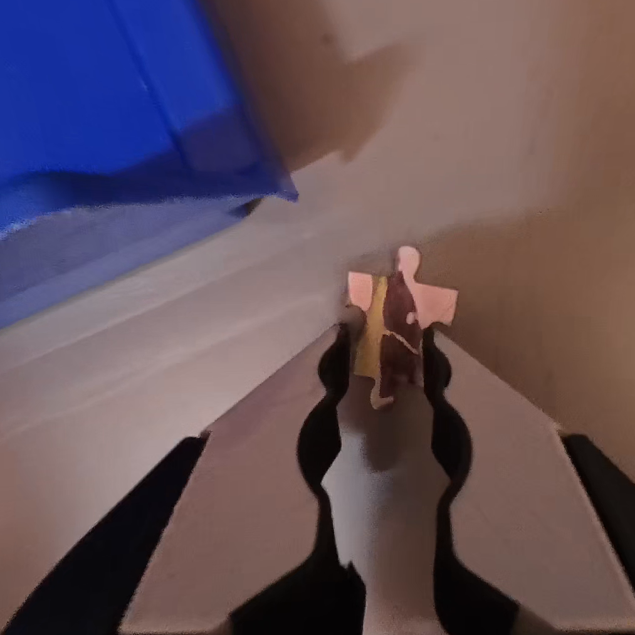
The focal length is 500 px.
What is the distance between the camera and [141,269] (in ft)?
0.549

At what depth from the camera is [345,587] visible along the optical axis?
0.164 meters

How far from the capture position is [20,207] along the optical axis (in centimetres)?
6.0

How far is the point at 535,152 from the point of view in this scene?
145 millimetres

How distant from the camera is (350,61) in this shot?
0.152 metres

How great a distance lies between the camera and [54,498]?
0.585 feet

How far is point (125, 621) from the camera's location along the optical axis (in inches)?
2.50

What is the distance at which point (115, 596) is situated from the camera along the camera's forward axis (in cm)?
6.7
